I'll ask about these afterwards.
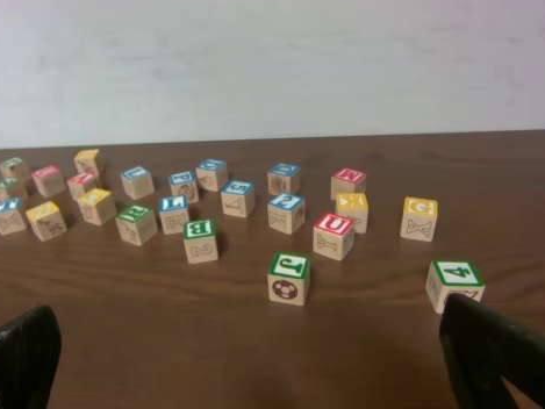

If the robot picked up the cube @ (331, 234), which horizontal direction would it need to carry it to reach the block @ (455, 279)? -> right
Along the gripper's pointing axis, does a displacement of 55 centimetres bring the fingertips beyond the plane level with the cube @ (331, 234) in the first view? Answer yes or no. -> Yes.
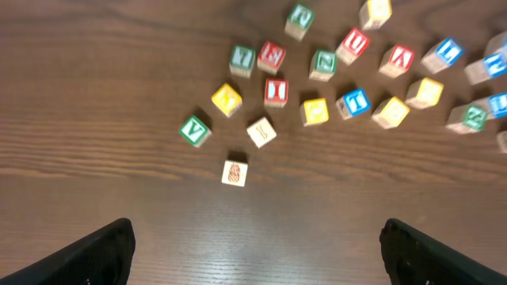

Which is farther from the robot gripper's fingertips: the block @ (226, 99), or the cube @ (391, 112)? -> cube
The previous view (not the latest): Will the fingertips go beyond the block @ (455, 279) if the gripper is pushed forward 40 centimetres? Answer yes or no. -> Yes.
